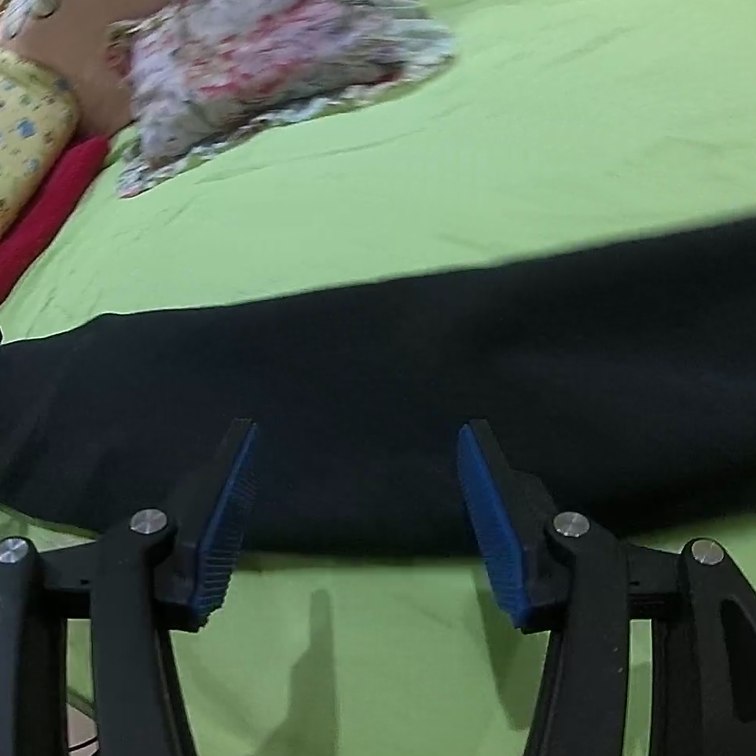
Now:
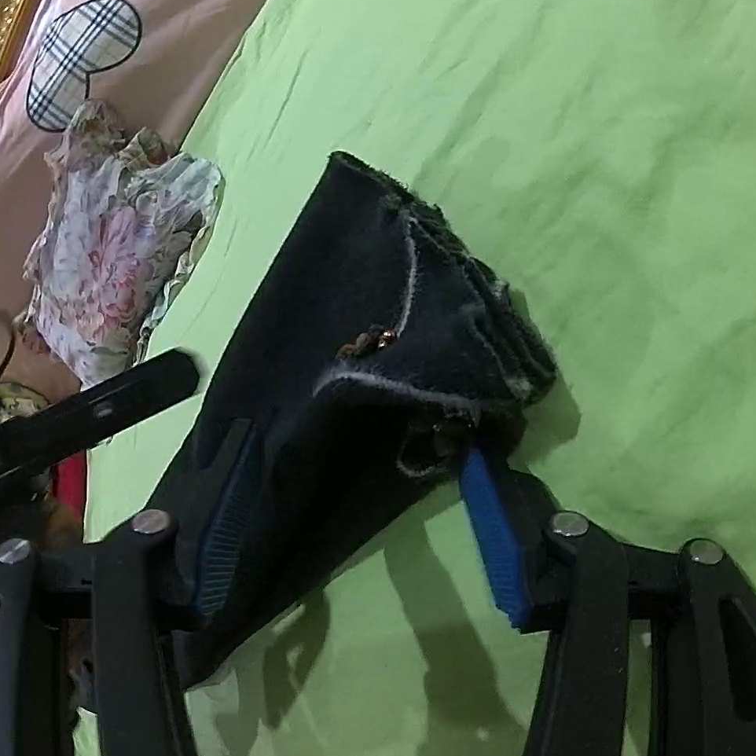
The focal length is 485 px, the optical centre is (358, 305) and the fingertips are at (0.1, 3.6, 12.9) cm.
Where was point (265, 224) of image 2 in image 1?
[508, 136]
